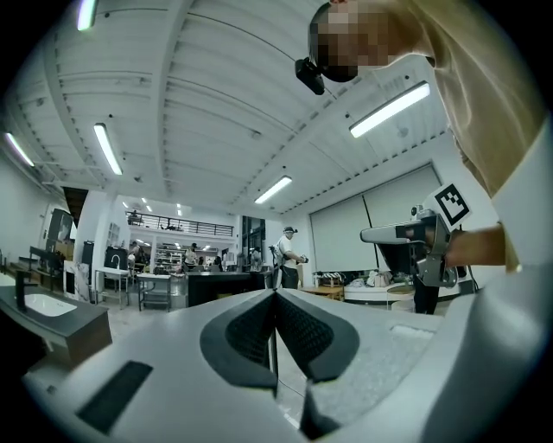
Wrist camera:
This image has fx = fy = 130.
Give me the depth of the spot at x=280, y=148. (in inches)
81.3 inches.

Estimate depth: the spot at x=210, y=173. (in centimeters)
253.3 centimeters.

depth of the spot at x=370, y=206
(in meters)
2.751 meters.

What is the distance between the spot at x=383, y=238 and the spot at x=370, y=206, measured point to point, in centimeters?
335.4 centimeters.

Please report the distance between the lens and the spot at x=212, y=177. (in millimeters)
2670 millimeters.

